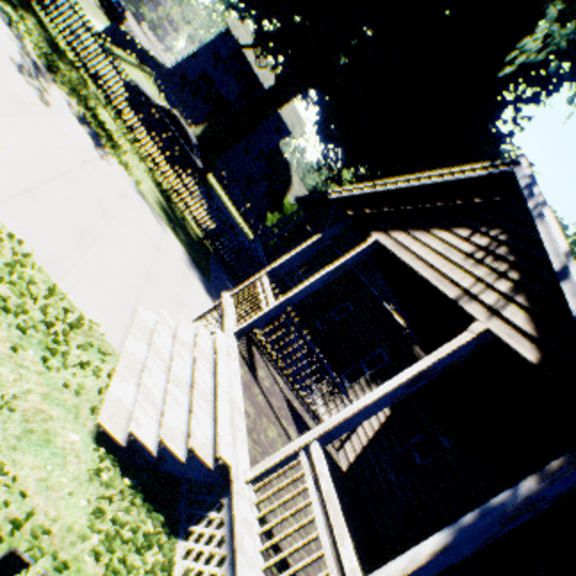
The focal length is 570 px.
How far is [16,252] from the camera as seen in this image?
7757 millimetres

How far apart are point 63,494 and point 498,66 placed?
97.8 ft

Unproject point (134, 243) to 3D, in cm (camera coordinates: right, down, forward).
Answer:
(-345, -94, 1360)

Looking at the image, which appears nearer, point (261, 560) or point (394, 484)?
point (261, 560)

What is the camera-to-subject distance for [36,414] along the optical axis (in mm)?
5914

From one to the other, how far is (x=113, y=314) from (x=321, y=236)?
5.76 m

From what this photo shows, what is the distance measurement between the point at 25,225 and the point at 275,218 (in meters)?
43.2

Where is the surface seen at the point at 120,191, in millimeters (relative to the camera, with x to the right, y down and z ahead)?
(-4246, -2376, 15539)

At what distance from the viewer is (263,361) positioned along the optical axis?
13150 millimetres

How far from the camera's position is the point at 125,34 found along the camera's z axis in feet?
122

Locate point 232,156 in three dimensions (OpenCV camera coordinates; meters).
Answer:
(-4.98, -12.11, 56.45)

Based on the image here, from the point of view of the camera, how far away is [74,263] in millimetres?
9483

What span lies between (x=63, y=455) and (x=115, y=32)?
33.6 metres

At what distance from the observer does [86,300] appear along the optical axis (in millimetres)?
8954

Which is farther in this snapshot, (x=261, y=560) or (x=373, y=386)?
(x=373, y=386)

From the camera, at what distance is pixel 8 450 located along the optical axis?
17.0 feet

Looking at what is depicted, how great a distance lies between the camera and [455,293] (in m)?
7.64

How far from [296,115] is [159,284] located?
49462 millimetres

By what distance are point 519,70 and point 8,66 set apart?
78.5 ft

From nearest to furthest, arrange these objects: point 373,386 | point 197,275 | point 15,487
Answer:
point 15,487
point 373,386
point 197,275

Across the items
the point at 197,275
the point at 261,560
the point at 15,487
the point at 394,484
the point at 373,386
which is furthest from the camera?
the point at 197,275

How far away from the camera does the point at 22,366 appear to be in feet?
20.6

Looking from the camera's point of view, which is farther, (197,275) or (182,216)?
(182,216)
